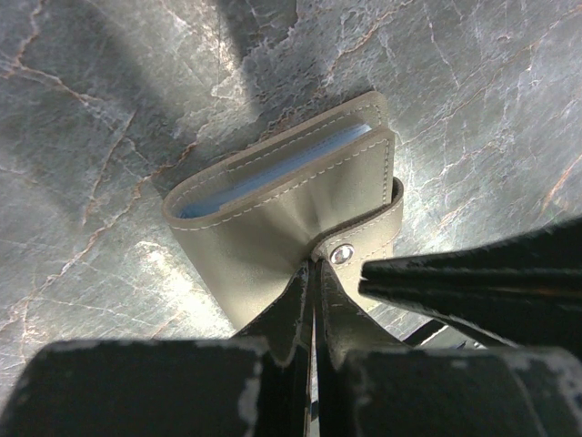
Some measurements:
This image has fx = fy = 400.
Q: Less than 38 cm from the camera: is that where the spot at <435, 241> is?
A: Yep
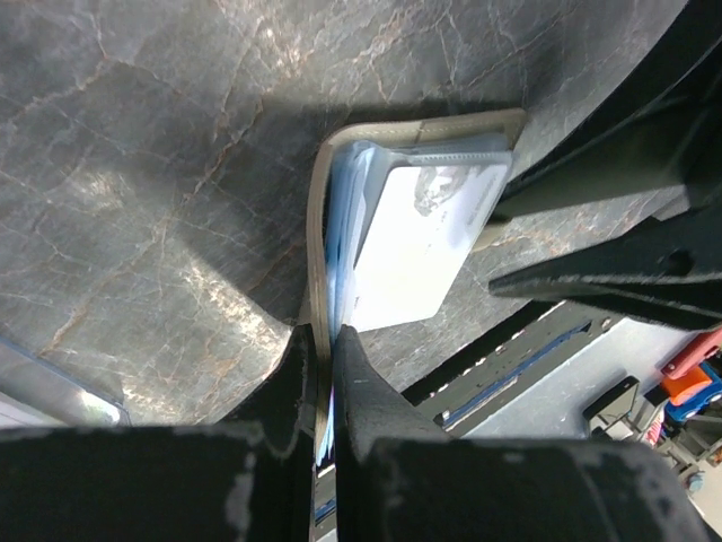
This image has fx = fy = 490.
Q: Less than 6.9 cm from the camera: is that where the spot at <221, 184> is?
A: Nope
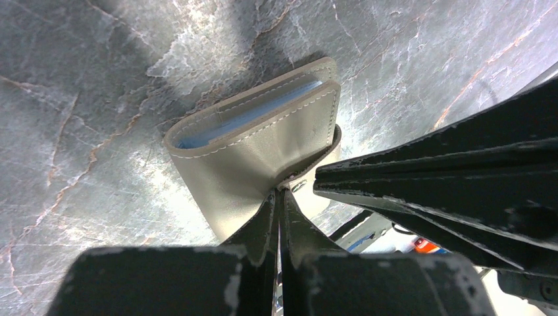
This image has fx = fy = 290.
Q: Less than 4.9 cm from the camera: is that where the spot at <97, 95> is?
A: Nope
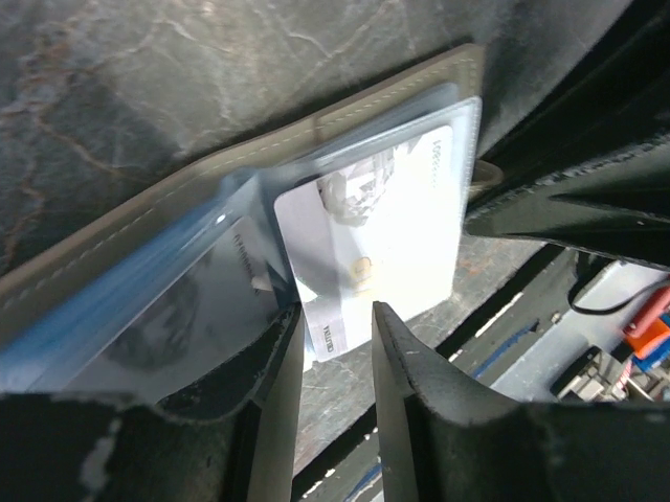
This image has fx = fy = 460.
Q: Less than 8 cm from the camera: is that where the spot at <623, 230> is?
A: Nope
